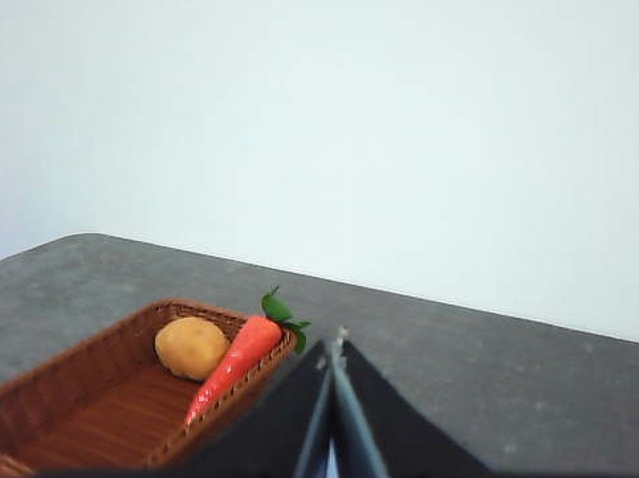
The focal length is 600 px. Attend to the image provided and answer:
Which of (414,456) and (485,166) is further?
(485,166)

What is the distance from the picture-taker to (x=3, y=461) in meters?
0.446

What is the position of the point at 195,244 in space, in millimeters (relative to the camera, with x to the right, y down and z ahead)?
(-204, 9, 987)

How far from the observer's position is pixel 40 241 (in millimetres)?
1151

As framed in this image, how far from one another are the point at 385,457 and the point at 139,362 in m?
0.614

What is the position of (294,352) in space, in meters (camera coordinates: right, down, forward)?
(-0.026, 0.122, 0.636)

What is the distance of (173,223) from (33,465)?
1.717 feet

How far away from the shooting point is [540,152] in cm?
69.8

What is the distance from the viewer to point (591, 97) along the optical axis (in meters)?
0.655

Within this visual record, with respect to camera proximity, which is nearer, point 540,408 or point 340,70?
point 540,408

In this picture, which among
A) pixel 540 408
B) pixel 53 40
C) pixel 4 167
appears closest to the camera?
pixel 540 408

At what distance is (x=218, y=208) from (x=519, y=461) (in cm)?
58.6

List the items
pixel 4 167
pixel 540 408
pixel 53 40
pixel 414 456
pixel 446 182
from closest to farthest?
pixel 414 456 < pixel 540 408 < pixel 446 182 < pixel 53 40 < pixel 4 167

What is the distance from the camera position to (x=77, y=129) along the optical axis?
101.2 cm

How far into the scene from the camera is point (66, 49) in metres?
0.962

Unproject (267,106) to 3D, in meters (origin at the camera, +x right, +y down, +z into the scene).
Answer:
(-0.073, -0.186, 0.841)

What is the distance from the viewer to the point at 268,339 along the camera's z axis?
1.959 feet

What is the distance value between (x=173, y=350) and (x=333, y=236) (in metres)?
0.322

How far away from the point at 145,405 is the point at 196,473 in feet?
1.900

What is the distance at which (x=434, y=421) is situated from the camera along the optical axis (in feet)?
1.901

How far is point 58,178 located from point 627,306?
923 mm

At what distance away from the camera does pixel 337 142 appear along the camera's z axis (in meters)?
0.811

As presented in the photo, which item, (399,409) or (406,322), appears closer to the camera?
(399,409)
